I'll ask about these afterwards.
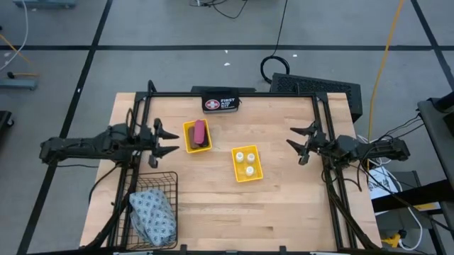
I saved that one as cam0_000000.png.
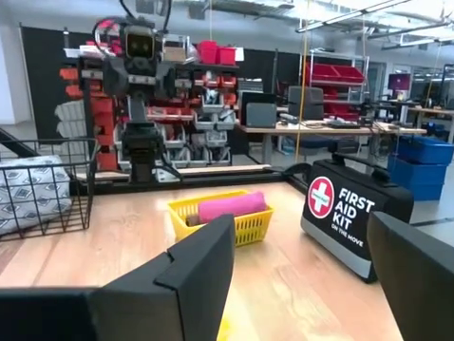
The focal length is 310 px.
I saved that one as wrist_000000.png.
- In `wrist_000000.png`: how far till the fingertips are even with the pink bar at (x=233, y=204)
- 13.6 inches
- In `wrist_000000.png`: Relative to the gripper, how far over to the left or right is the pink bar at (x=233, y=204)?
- Left 2.9 inches
